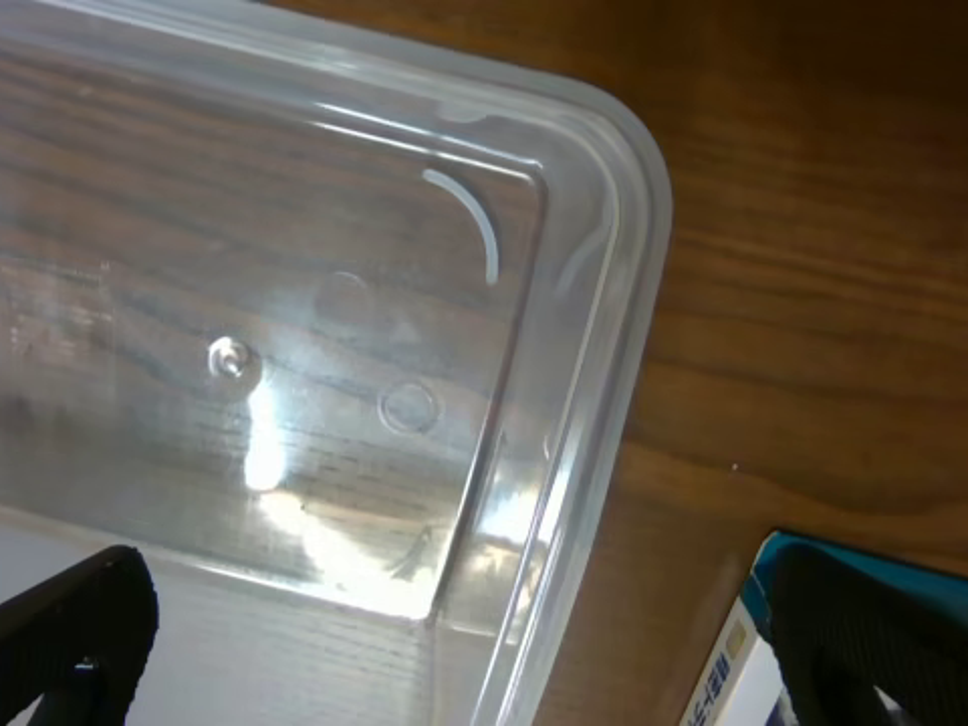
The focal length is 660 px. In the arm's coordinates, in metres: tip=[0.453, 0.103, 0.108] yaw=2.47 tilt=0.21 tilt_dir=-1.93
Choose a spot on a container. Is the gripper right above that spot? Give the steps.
Container: at (236, 243)
Where the gripper would land: (473, 385)
Gap right in the image ≈ -0.075 m
Gap up in the image ≈ 0.044 m
Image right, in the arm's axes = (cos(yaw), sin(yaw)) = (cos(2.47), sin(2.47)) = (-0.783, 0.622)
Image up, in the arm's axes = (-sin(yaw), cos(yaw)) = (-0.622, -0.783)
Move = gap right · image right + gap up · image up = -0.075 · (-0.783, 0.622) + 0.044 · (-0.622, -0.783) = (0.031, -0.081) m
New position = tip + move = (0.453, 0.103) + (0.031, -0.081) = (0.484, 0.022) m
Distance to move = √(0.031² + (-0.081)²) = 0.087 m
Lined up (within 0.02 m)? 0.087 ≥ 0.02, so no
